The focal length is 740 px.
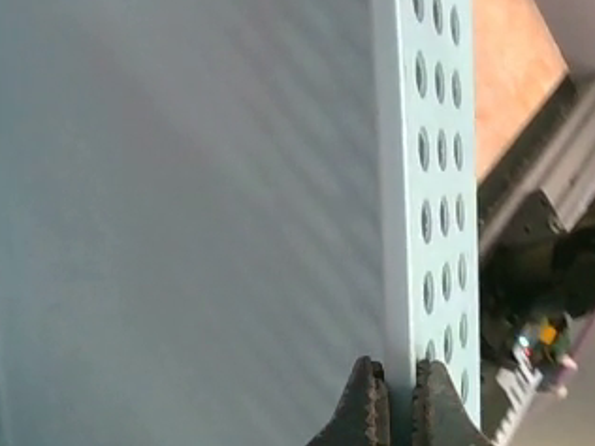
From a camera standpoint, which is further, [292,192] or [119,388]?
[119,388]

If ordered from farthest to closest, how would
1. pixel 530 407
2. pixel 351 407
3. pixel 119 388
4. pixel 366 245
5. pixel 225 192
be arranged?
1. pixel 530 407
2. pixel 119 388
3. pixel 225 192
4. pixel 366 245
5. pixel 351 407

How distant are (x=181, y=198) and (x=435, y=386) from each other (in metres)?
0.123

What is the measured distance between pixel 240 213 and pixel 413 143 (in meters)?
0.091

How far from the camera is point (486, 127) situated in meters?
0.624

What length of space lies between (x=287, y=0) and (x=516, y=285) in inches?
15.78

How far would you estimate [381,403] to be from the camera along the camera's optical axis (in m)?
0.117

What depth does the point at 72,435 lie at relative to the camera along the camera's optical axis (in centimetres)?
25.1

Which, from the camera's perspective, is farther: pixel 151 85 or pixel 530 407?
pixel 530 407

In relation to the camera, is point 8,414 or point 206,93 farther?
point 8,414

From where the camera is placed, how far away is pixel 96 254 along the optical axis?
9.50 inches

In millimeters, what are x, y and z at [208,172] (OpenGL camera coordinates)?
(-25, 14, -221)

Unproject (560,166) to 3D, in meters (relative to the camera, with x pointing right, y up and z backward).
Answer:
(0.250, 0.054, -0.682)

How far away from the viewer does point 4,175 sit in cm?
25.5

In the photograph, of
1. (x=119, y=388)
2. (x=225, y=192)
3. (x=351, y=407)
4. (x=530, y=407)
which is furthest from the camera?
(x=530, y=407)

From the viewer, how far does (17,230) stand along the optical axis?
10.01 inches

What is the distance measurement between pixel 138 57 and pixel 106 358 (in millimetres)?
94

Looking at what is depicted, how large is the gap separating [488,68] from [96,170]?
0.479 metres

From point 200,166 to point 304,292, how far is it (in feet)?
0.158

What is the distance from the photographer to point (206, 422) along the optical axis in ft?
0.746

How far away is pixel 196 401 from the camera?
0.749 ft

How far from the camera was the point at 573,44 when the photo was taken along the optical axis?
77.0cm

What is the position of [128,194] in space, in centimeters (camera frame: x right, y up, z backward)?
(-5.0, 0.8, -23.4)
